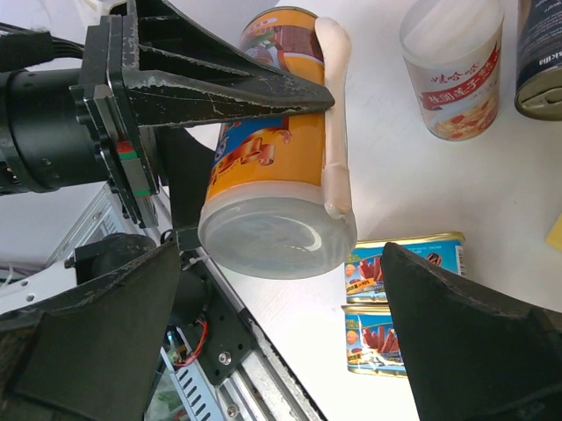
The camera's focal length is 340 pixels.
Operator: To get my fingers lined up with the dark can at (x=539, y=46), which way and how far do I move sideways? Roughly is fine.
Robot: 19 cm to the right or so.
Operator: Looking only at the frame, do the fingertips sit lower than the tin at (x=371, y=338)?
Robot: No.
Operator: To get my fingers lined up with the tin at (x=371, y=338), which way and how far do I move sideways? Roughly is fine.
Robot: 7 cm to the right or so.
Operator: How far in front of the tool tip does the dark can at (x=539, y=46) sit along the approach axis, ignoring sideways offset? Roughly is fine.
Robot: It's 17 cm.
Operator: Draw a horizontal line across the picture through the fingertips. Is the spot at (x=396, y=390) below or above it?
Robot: In the picture, the spot at (x=396, y=390) is below the fingertips.
